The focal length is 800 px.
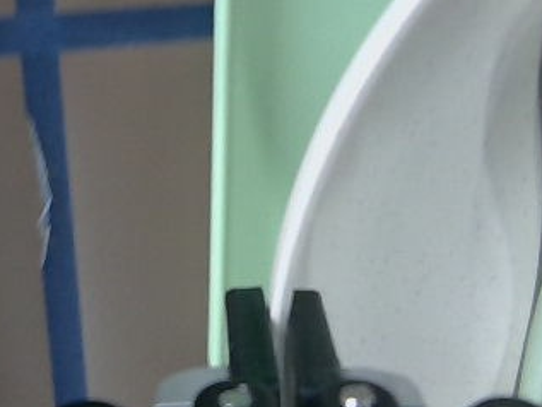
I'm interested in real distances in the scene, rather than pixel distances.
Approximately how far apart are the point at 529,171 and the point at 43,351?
0.462 ft

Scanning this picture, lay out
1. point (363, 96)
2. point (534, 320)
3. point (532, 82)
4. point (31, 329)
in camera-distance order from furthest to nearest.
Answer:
point (31, 329) > point (534, 320) > point (532, 82) > point (363, 96)

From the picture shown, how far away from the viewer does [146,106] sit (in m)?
0.214

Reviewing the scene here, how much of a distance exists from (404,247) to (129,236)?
3.31 inches

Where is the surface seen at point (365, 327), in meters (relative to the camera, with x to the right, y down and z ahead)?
(0.021, 0.028, 0.184)

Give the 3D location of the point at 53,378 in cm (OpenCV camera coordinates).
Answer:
(-6.4, 5.1, 23.4)

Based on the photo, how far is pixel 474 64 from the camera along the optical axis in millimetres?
162

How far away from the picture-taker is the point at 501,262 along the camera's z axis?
0.193 m

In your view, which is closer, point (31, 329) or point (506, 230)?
point (506, 230)

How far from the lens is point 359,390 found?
11.7 cm

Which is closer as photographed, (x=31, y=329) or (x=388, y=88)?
(x=388, y=88)

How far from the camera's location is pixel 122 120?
0.699 feet

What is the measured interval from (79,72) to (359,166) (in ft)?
0.279

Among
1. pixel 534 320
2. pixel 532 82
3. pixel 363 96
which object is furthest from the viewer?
pixel 534 320

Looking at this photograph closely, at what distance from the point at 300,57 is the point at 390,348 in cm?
7.3

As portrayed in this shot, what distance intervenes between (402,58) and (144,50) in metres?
0.083

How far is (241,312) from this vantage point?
14.1 centimetres

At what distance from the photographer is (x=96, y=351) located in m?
0.236

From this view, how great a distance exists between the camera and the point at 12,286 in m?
0.219

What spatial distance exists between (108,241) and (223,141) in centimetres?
6.1

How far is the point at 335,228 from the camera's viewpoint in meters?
0.165

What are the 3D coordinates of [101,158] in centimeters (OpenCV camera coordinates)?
(-4.6, -1.2, 21.5)
